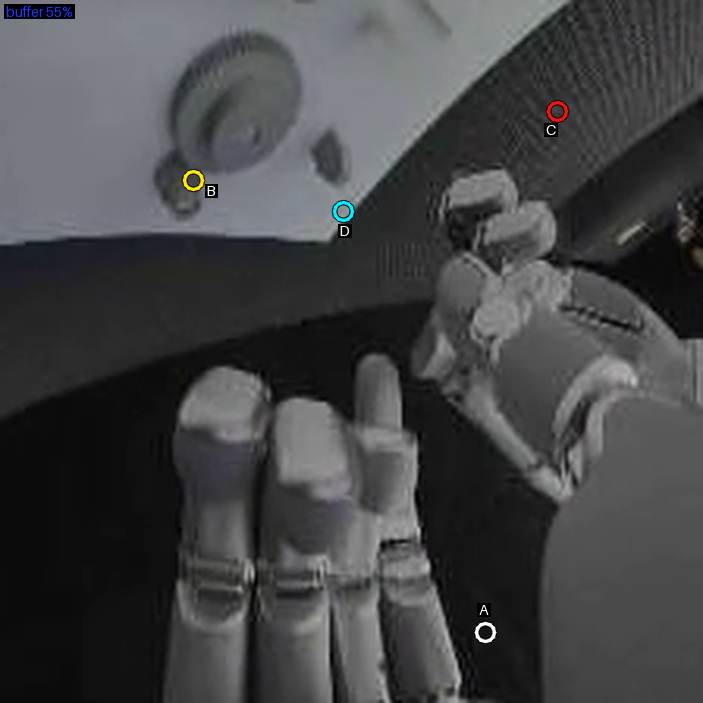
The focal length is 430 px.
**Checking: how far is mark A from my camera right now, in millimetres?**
907 mm

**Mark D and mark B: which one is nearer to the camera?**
mark B

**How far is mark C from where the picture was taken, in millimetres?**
353 mm

